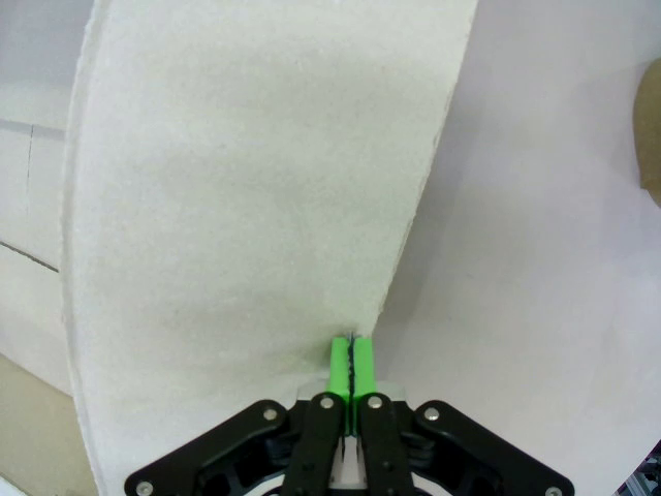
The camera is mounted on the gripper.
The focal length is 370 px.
what depth is point <410, 350> at
Report lengths in cm. Number only.
Answer:
20.9
what depth is point <564, 451> at
Report lengths in cm. Number only.
Answer:
23.4
what depth is point <337, 122> at
Report lengths in cm. Number only.
Answer:
10.5
what depth is point <67, 72> at
Report lengths in cm. Number only.
Answer:
16.1
what depth is point <135, 30> at
Report lengths in cm. Number only.
Answer:
7.7
what depth is point <58, 81> at
Report lengths in cm. Number only.
Answer:
16.3
How much distance separates the camera from point <83, 205>? Report lengths in cm. Number only.
Answer:
9.1
